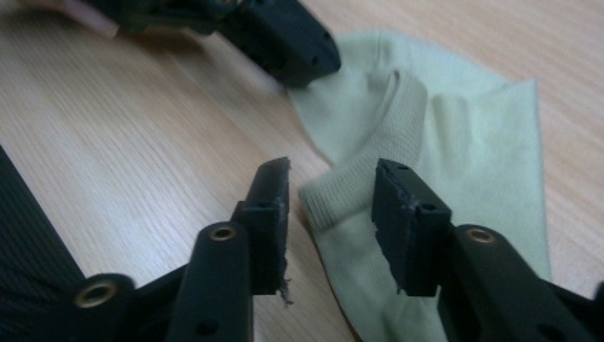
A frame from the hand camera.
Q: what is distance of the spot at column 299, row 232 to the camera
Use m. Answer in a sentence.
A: From the viewpoint of this photo, the spot at column 299, row 232 is 0.116 m away.
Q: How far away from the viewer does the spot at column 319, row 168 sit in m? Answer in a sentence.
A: From the lens, the spot at column 319, row 168 is about 0.125 m away.
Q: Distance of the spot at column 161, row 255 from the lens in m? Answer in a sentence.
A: Measured from the camera, the spot at column 161, row 255 is 0.115 m away.
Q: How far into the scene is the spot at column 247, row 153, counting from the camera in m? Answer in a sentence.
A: The camera is separated from the spot at column 247, row 153 by 0.129 m.
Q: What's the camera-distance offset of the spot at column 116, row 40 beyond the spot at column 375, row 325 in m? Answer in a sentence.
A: The spot at column 116, row 40 is more remote from the camera than the spot at column 375, row 325 by 0.066 m.
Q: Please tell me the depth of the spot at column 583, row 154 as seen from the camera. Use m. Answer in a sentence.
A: From the lens, the spot at column 583, row 154 is about 0.123 m away.
